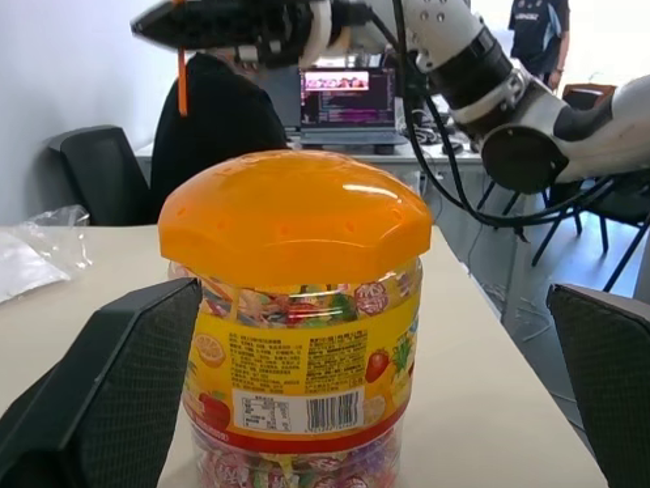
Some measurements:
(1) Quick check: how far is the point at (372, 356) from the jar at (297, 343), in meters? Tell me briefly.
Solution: Best guess: 0.036 metres.
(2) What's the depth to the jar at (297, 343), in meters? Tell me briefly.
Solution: Approximately 0.225 metres.
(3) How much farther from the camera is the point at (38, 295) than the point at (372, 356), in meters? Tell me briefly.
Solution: 0.331 metres.
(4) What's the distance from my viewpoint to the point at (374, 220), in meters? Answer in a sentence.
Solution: It's 0.230 metres away.
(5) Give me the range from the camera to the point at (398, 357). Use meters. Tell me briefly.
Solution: Maybe 0.250 metres.
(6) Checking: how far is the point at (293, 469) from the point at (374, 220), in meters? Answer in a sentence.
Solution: It comes to 0.132 metres.
